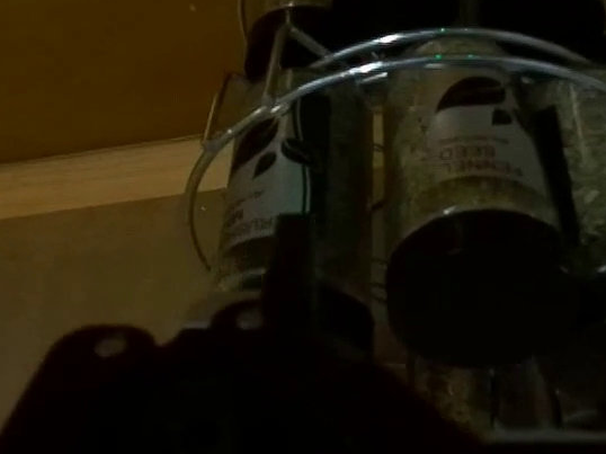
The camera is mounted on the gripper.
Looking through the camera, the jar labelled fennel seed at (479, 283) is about 181 mm away.
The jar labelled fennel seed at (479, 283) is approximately 38 mm in width.
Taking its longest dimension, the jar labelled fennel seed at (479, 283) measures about 75 mm.
